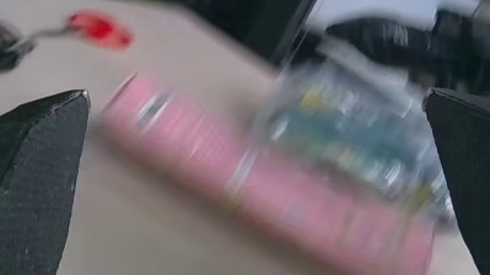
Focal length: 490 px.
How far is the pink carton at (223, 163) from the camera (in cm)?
38.4
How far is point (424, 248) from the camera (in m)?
0.367
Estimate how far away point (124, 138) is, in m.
0.391
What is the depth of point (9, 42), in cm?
47.5
